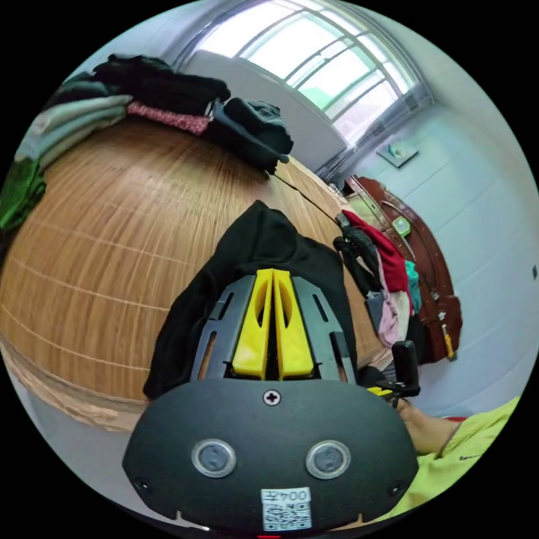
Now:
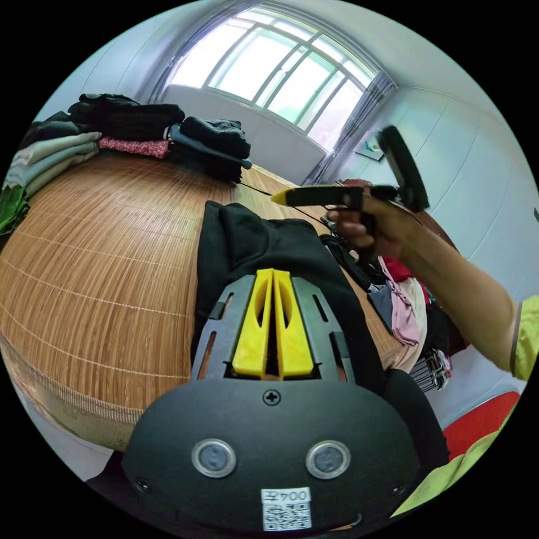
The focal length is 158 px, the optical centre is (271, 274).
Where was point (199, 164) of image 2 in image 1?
[237, 149]
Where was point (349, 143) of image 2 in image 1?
[372, 141]
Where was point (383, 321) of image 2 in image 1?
[373, 325]
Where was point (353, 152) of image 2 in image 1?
[374, 151]
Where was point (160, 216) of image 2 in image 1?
[217, 216]
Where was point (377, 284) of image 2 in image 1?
[374, 291]
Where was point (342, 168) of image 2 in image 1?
[360, 164]
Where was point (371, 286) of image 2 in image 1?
[369, 293]
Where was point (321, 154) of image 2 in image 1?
[343, 146]
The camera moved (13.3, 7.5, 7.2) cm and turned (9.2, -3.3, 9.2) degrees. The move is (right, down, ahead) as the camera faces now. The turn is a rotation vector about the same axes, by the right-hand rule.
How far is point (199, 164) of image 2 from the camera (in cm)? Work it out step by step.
In image 1: (237, 149)
Lens distortion: too large to triangulate
Depth ≈ 56.9 cm
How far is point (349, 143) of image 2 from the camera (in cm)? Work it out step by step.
In image 1: (372, 141)
Lens distortion: too large to triangulate
Depth ≈ 216.0 cm
